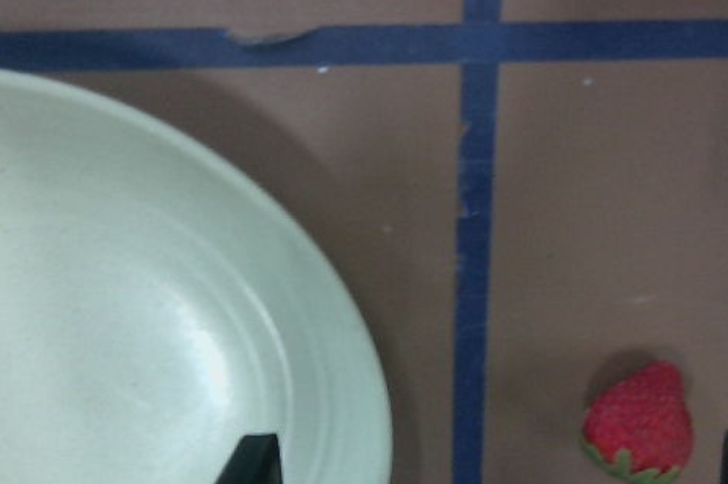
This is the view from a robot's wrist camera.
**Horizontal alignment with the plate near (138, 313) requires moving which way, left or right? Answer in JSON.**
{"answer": "left"}

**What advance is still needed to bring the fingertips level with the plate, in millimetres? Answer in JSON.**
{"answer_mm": 45}

